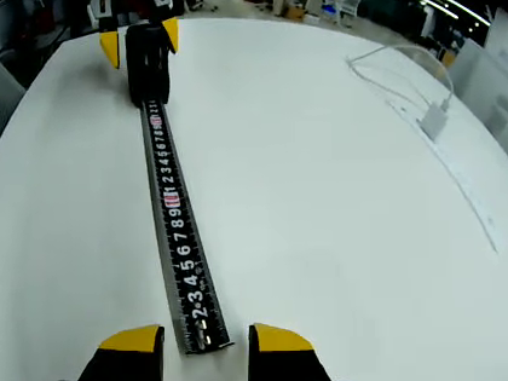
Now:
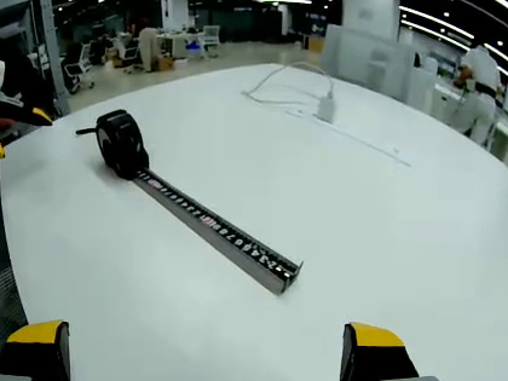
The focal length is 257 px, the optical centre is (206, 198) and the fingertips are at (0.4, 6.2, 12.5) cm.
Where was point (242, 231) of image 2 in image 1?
[198, 237]
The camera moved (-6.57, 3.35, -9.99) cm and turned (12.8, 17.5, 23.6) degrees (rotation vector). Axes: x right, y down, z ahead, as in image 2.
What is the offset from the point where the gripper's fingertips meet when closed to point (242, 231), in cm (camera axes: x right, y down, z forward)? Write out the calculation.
Same point in image 1: (198, 237)
Lens distortion: small
Corrected for the turn = (198, 237) rotated by (-12.8, -17.5, -23.6) degrees = (146, 318)
Disparity in x = 146 - 242 = -96 px
Pixels from centre = 146 - 206 = -60 px
Depth = (focal length · move right - pixels from centre · move ahead) / disparity = (257 · (-6.57) - (-60) · (-9.99)) / (-96) = (-1688.49 - 599.4) / (-96) = -2287.89 / (-96) = 23.8 cm
Right of the camera = (x - centre x) · depth / focal length = (242 - 206) · 23.8 / 257 = 3.3 cm
Down from the camera = (y - centre y) · depth / focal length = (231 - 198) · 23.8 / 257 = 3.1 cm
From the fingertips = (right, down, depth) - fingertips = (3.3, 3.1, 23.8) - (0.4, 6.2, 12.5) = (2.9, -3.1, 11.3) cm
Between the fingers? no
